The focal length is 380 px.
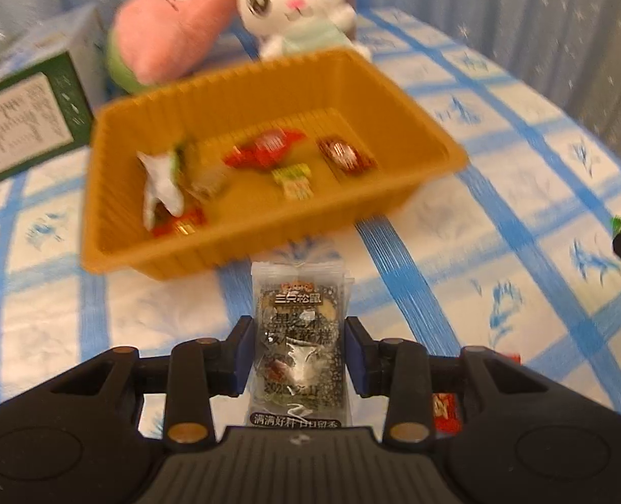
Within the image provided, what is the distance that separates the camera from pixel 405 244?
0.293 metres

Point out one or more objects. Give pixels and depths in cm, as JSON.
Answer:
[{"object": "sesame packet", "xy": [299, 317], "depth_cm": 14.8}, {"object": "orange tray", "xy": [257, 83], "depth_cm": 35.2}]

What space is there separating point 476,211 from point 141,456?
319 millimetres

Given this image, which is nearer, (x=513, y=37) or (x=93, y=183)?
(x=93, y=183)

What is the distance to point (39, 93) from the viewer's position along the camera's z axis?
0.309 metres

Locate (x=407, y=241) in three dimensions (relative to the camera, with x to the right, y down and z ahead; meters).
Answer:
(0.077, -0.008, 0.295)

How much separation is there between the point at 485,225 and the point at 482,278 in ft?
0.177

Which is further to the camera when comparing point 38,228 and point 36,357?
point 38,228

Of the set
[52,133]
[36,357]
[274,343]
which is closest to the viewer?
[274,343]

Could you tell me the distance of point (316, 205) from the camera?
0.228 meters

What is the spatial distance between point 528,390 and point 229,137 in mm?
361

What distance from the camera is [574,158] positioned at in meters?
0.350

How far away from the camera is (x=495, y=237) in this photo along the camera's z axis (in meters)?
0.293

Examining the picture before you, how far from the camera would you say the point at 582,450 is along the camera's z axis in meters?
0.046

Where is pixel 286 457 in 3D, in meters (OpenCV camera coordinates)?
(-0.004, 0.034, 0.057)

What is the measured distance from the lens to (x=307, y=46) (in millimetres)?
377

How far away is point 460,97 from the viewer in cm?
41.4

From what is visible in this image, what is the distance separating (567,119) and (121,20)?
1.983 feet
